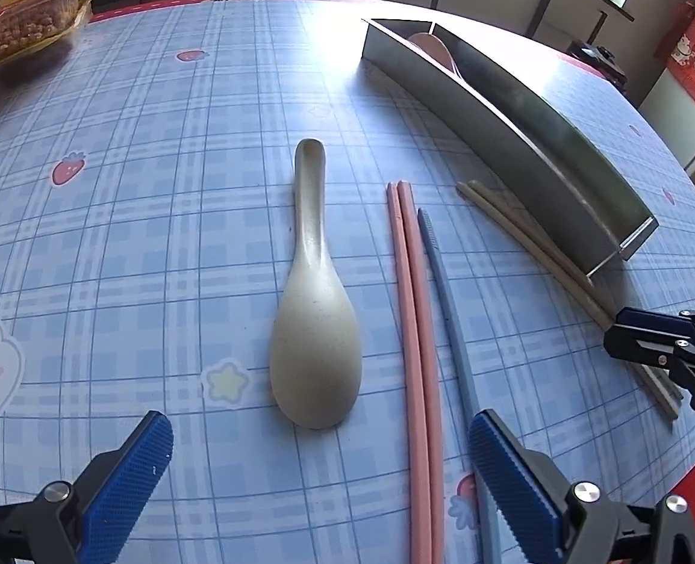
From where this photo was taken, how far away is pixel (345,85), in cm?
Pixel (345,85) sits about 26.9 centimeters away.

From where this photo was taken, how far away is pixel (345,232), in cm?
Pixel (345,232) sits about 18.9 centimeters away.

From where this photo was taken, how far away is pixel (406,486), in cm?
Pixel (406,486) sits about 13.1 centimeters away.

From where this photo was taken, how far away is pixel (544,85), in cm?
Pixel (544,85) sits about 38.5 centimeters away.

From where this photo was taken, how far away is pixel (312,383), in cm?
Pixel (312,383) sits about 13.5 centimeters away.

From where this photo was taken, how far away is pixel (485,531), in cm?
Pixel (485,531) sits about 12.5 centimeters away.

